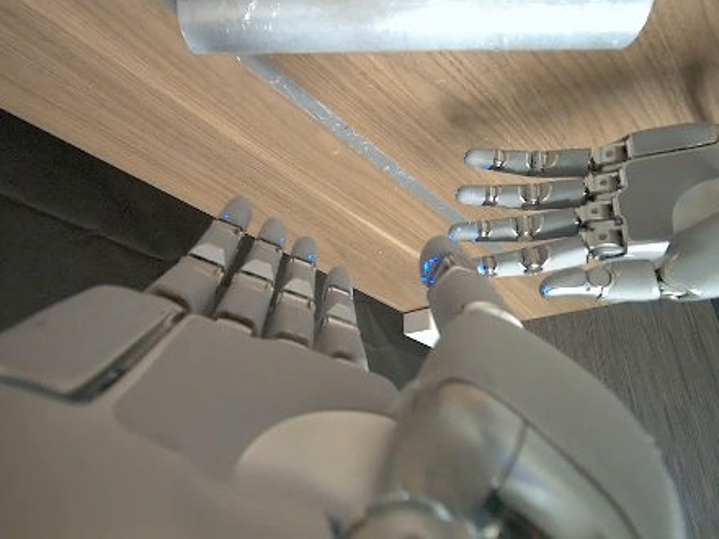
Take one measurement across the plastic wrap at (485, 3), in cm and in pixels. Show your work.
Actual span ≈ 30.0 cm
Endpoints: (177, 3), (651, 3)
Span in the image = 651 - 177 = 474 px
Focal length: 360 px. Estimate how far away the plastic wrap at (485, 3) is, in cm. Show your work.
Depth = focal length × actual span / span in the image = 360 × 30.0 / 474 = 22.8 cm
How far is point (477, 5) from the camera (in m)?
0.228
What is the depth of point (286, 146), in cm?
40.4
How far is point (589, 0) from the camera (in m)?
0.219
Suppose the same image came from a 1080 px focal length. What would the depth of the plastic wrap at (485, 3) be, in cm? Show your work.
Depth = focal length × actual span / span in the image = 1080 × 30.0 / 474 = 68.4 cm
